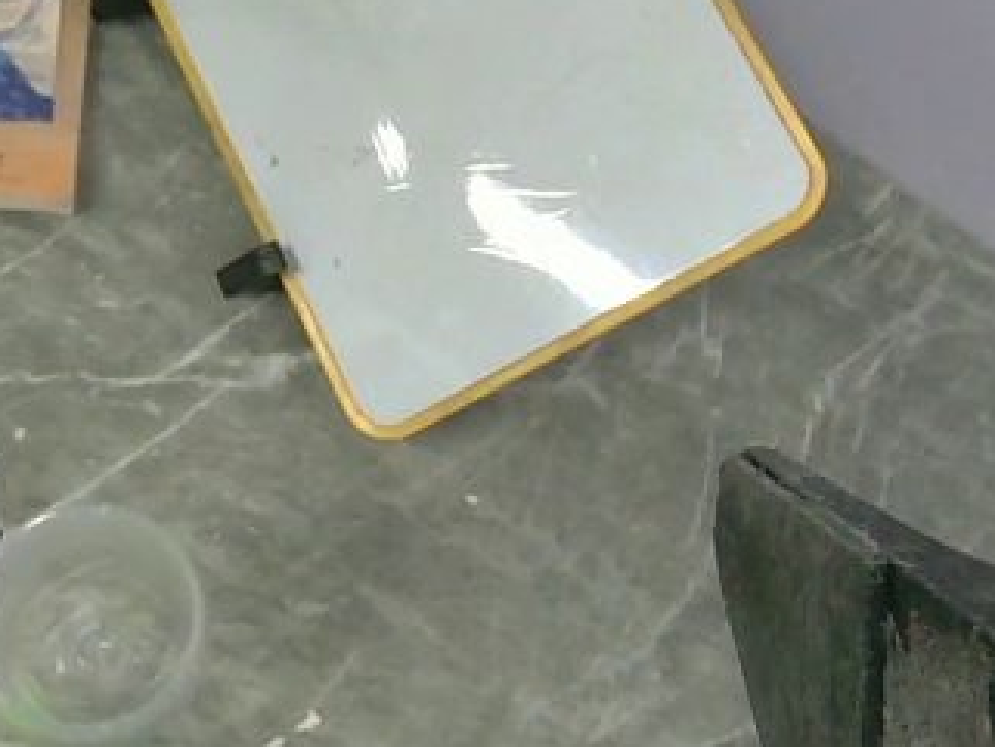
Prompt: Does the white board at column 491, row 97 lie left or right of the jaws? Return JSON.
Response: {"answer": "right"}

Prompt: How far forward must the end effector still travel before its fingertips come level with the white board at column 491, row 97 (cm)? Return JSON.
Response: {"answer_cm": 30.0}

